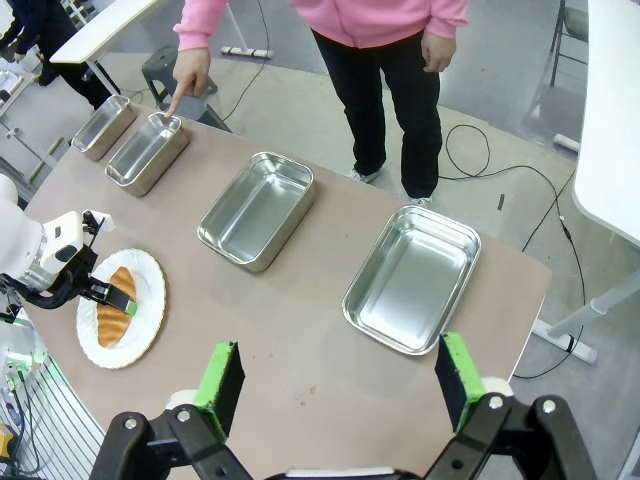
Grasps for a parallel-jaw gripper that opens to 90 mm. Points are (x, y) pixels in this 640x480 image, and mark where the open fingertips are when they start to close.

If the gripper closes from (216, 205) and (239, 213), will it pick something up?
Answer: Yes

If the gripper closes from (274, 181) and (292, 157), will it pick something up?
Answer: Yes

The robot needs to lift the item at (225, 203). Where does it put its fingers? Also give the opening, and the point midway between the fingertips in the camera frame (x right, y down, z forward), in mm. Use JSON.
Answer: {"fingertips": [[208, 266], [230, 238]], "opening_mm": 57, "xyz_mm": [-161, 8, 558]}

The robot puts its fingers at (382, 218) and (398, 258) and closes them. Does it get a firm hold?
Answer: Yes

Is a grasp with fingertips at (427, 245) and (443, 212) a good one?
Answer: Yes

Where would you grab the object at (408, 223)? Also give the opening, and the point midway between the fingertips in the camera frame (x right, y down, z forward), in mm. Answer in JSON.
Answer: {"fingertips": [[365, 242], [394, 269]], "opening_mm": 59, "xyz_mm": [81, 11, 496]}

